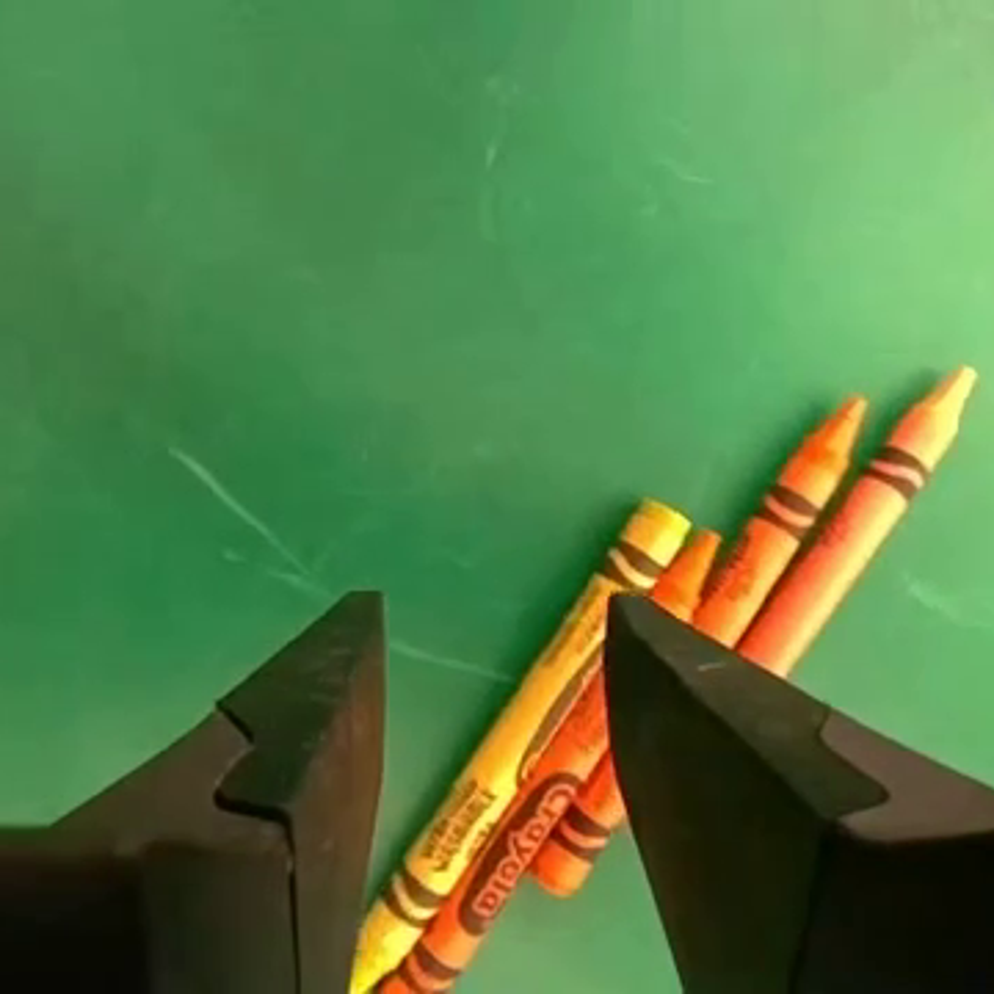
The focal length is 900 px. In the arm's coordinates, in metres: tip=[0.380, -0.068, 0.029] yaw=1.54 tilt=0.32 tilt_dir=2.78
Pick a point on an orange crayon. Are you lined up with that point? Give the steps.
Orange crayon: at (815, 583)
Going straight down, the gripper lands at: (474, 594)
Gap right in the picture ≈ 0.056 m
Gap up in the picture ≈ 0.001 m
Picture right, in the arm's axes = (cos(yaw), sin(yaw)) = (cos(1.54), sin(1.54)) = (0.031, 1.000)
Picture up, in the arm's axes = (-sin(yaw), cos(yaw)) = (-1.000, 0.031)
Move = gap right × picture right + gap up × picture up = 0.056 × (0.031, 1.000) + 0.001 × (-1.000, 0.031) = (0.001, 0.056) m
New position = tip + move = (0.380, -0.068) + (0.001, 0.056) = (0.381, -0.012) m
Length of the move = √(0.001² + 0.056²) = 0.056 m
Lined up (within 0.02 m)? 0.056 ≥ 0.02, so no
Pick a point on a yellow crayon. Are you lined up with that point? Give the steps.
Yellow crayon: at (644, 548)
Going straight down, the gripper lands at: (474, 594)
Gap right in the picture ≈ 0.027 m
Gap up in the picture ≈ 0.008 m
Picture right, in the arm's axes = (cos(yaw), sin(yaw)) = (cos(1.54), sin(1.54)) = (0.031, 1.000)
Picture up, in the arm's axes = (-sin(yaw), cos(yaw)) = (-1.000, 0.031)
Move = gap right × picture right + gap up × picture up = 0.027 × (0.031, 1.000) + 0.008 × (-1.000, 0.031) = (-0.007, 0.027) m
New position = tip + move = (0.380, -0.068) + (-0.007, 0.027) = (0.373, -0.041) m
Length of the move = √((-0.007)² + 0.027²) = 0.028 m
Lined up (within 0.02 m)? 0.028 ≥ 0.02, so no
